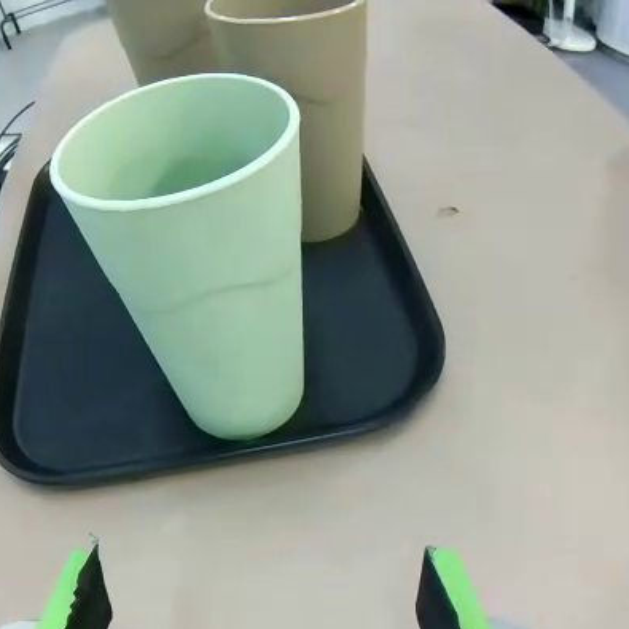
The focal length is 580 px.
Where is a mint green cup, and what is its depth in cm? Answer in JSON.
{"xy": [177, 175], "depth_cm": 23.4}
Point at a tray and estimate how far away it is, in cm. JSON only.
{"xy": [82, 406], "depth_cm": 32.2}
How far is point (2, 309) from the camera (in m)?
0.361
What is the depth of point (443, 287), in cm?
33.6
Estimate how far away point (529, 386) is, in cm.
29.0
